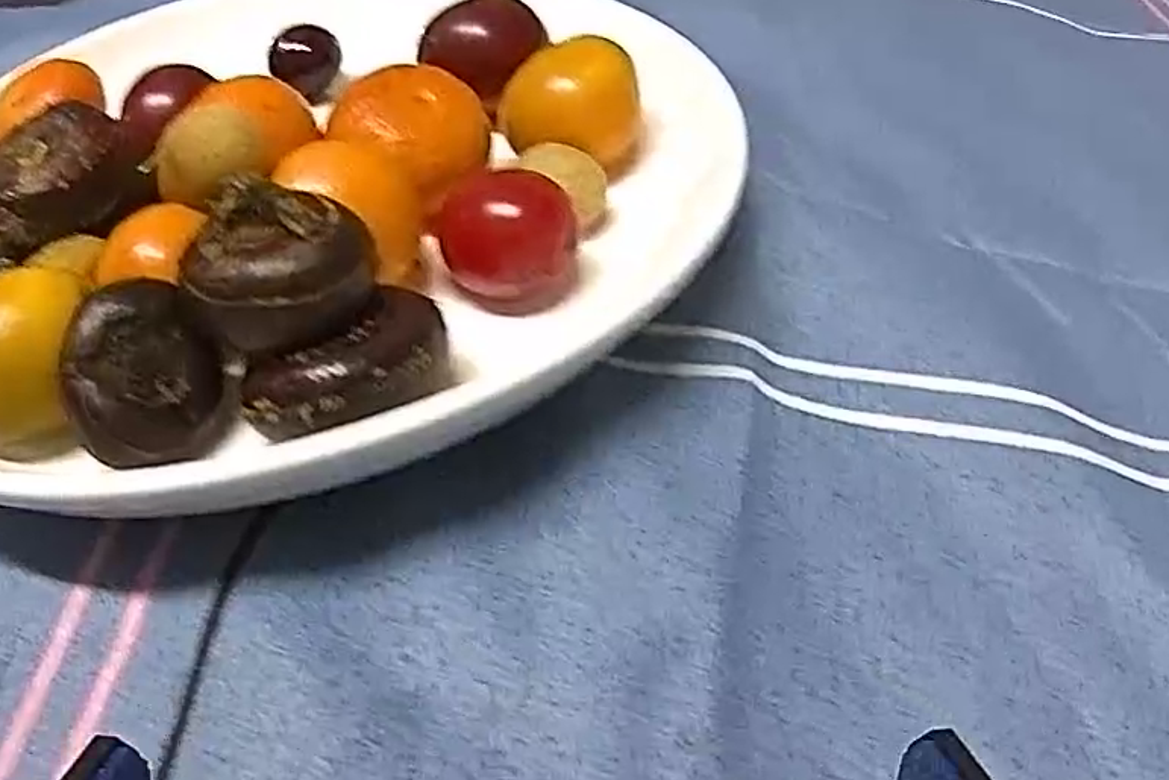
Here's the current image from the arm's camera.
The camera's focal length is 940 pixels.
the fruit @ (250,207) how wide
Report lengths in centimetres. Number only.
3.4
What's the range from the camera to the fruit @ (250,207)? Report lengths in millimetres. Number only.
162
